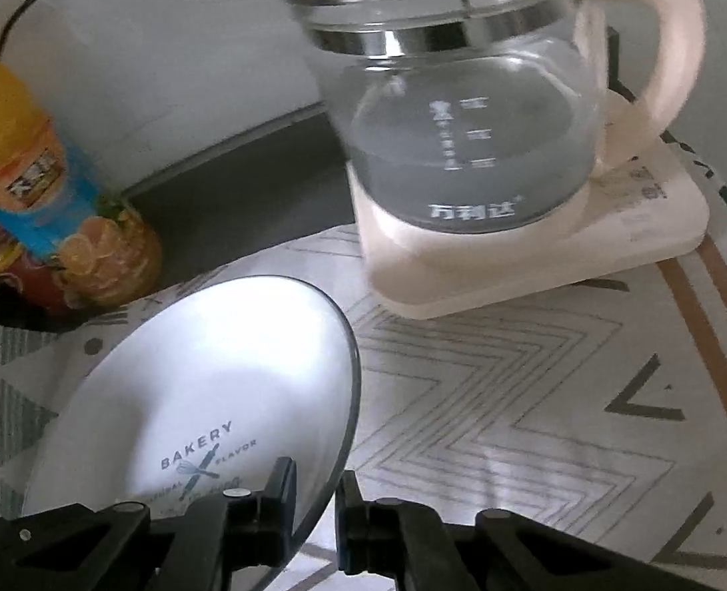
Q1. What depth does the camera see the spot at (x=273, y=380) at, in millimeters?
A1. 192

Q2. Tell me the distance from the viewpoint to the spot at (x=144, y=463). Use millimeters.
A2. 189

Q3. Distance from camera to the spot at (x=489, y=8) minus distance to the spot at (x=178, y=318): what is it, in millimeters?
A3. -56

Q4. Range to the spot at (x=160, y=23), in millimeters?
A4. 302

